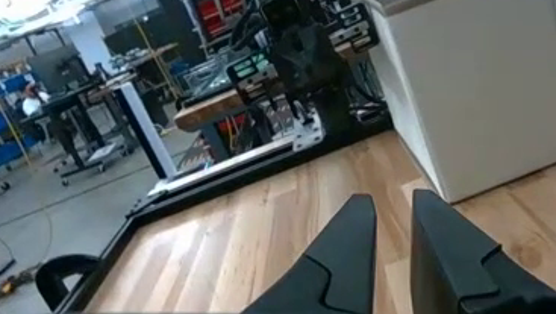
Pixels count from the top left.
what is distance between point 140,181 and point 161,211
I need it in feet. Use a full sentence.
The distance of point 140,181 from point 161,211 is about 12.5ft.
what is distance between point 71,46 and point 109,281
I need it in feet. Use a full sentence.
The distance of point 71,46 from point 109,281 is about 16.3ft.
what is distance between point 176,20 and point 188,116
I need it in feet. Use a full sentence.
The distance of point 176,20 from point 188,116 is about 11.1ft.
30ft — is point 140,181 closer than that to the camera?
yep
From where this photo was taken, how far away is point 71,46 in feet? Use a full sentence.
The scene depth at point 71,46 is 16.8ft.
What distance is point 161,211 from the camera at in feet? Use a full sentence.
Looking through the camera, point 161,211 is about 2.7ft away.
